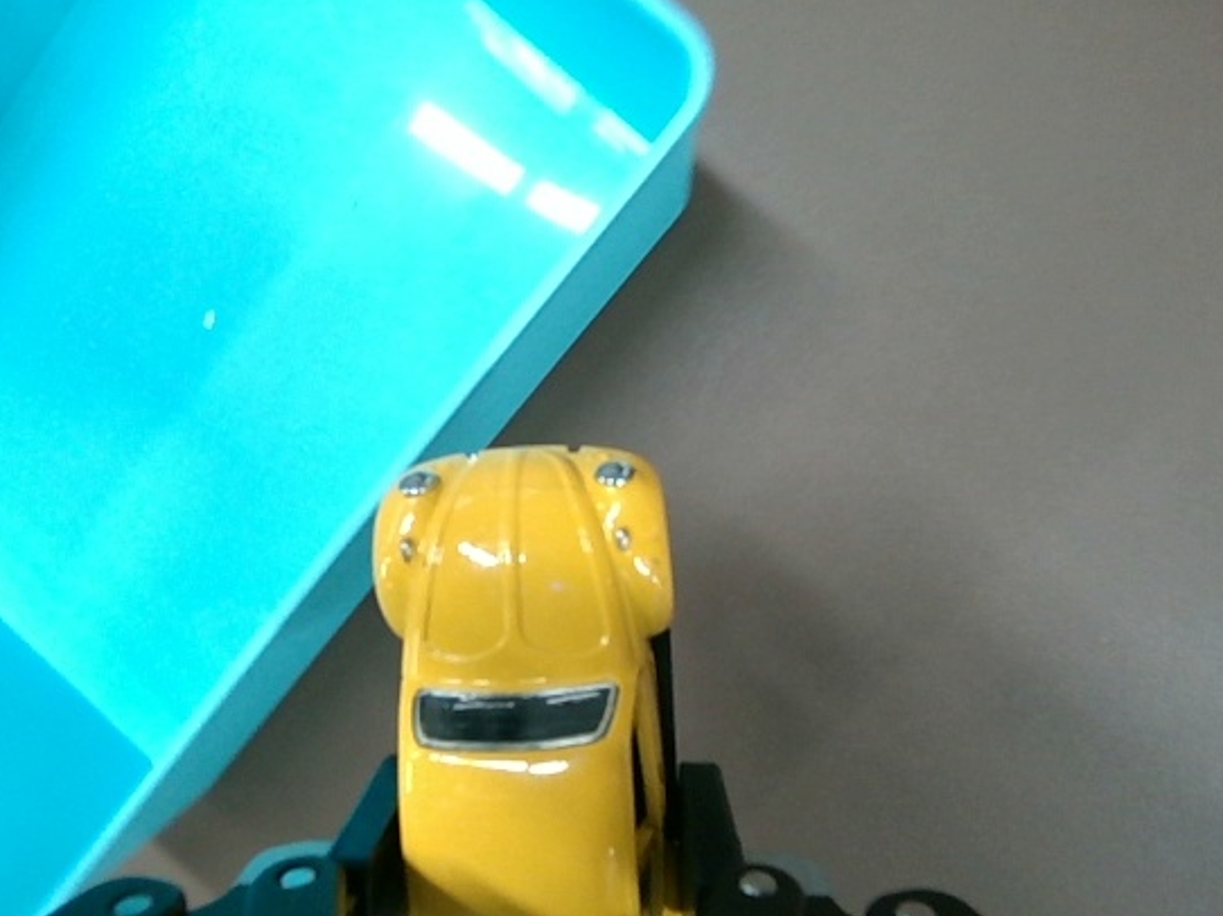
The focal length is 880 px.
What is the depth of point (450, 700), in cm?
12.2
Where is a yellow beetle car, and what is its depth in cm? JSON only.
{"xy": [524, 723], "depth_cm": 12.0}
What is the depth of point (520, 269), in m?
0.302
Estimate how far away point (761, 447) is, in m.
0.296
